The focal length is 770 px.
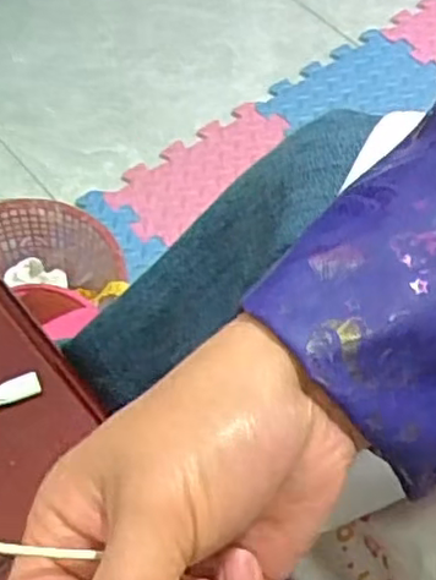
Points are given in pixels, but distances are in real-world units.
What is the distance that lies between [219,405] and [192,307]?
0.793 feet

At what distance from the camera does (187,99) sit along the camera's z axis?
1.154 meters

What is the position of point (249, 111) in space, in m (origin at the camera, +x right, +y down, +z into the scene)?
(0.047, -0.266, 1.135)

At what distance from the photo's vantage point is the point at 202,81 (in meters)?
1.169

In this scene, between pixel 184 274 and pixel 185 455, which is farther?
pixel 184 274

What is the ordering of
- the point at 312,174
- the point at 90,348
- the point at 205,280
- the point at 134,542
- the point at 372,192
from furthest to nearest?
the point at 90,348
the point at 205,280
the point at 312,174
the point at 372,192
the point at 134,542

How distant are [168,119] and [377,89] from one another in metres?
0.337

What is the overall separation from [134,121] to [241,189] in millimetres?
751

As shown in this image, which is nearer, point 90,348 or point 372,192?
point 372,192

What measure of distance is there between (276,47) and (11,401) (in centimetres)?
91.2

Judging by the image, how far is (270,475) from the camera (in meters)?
0.206

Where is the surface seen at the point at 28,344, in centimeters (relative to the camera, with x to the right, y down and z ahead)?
(-11.2, 3.2, 47.0)

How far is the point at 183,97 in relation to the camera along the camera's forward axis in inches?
45.60

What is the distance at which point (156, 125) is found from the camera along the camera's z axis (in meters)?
1.125

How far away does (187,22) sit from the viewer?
3.957 feet

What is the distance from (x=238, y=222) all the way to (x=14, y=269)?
55.4 cm

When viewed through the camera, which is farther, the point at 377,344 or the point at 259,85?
the point at 259,85

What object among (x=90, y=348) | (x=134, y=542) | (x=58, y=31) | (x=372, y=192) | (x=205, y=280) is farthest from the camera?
(x=58, y=31)

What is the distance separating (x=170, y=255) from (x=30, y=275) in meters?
0.510

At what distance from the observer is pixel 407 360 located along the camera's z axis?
0.743 feet

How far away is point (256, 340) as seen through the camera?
0.227 m

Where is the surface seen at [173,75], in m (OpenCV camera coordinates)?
(-0.068, -0.330, 1.168)

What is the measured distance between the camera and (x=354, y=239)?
0.235 meters
